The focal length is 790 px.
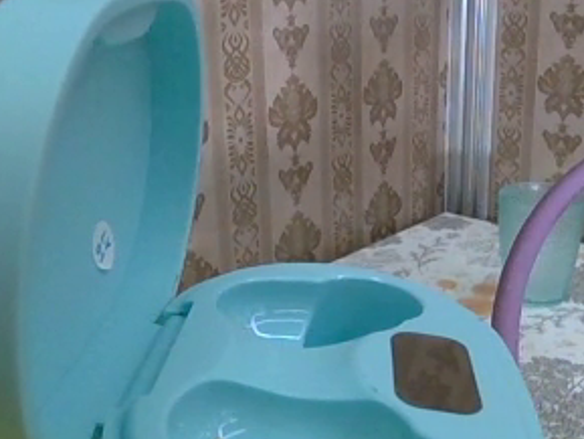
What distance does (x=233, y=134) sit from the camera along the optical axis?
0.711 metres

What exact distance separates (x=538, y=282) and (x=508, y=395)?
653mm

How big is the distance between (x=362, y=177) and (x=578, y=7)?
301 millimetres

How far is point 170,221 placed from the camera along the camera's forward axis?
10.1 centimetres

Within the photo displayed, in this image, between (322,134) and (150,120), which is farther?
(322,134)

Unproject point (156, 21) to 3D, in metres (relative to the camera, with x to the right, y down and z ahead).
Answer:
(-0.015, -0.022, 0.086)

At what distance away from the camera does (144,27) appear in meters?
0.084

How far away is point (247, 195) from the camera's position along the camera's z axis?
2.425 feet

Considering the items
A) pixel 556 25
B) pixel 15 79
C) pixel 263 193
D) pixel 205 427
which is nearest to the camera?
pixel 15 79

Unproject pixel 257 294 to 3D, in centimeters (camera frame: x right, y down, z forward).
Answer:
(-0.4, 0.9, 9.8)

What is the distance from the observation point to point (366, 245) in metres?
0.890

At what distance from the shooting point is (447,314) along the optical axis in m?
0.093

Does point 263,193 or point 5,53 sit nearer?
point 5,53

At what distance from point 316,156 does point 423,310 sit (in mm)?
710

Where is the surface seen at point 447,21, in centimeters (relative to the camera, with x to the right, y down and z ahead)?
(18.5, -23.5, 92.1)

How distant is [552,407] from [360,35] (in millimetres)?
432

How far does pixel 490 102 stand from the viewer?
3.108 ft

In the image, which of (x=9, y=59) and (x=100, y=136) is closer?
(x=9, y=59)

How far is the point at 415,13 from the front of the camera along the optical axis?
0.872 metres

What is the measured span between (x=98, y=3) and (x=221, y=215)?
0.661 metres

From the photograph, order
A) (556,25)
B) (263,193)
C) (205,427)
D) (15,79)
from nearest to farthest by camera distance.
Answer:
(15,79)
(205,427)
(263,193)
(556,25)

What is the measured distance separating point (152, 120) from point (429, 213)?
897mm

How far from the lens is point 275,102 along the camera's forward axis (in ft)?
2.437
